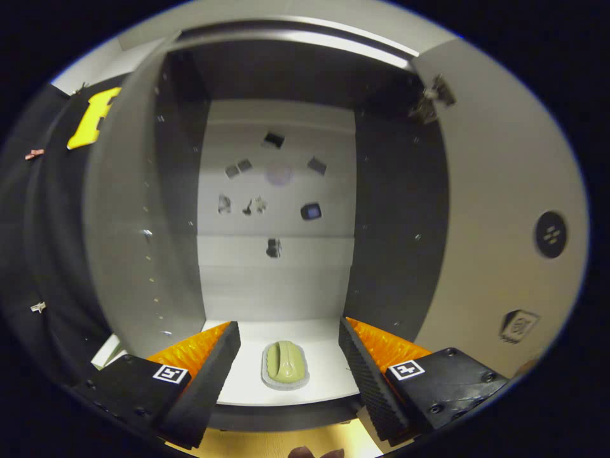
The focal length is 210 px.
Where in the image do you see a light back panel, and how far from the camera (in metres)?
[274, 280], 0.428 metres

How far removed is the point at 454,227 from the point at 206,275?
0.442 meters

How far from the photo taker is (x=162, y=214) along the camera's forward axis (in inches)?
9.49

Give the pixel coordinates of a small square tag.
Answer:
[518,325]

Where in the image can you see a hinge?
(433, 98)

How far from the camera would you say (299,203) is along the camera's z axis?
434mm

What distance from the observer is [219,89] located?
0.318 metres

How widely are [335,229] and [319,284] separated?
0.144 metres

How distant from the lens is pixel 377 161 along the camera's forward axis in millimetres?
359

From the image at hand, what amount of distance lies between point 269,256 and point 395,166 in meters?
0.309

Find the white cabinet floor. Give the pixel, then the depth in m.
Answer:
(323,374), 0.258 m

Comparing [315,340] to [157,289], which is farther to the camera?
[315,340]

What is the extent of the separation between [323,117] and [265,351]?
0.585 meters

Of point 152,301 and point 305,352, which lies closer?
point 152,301

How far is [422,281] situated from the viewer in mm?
236

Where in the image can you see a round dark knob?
(551, 233)

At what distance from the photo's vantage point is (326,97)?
384 mm

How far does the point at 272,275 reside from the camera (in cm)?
42.6

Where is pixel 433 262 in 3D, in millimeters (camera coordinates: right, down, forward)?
(161, 45, 223)

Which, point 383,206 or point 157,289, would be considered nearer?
point 157,289

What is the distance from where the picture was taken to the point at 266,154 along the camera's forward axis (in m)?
0.417

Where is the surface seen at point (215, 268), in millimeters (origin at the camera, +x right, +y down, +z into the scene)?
(-185, 92, 398)
